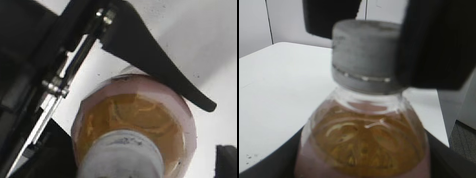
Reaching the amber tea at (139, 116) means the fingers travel 0.001 metres to the right, 0.009 metres up and 0.028 metres forward.
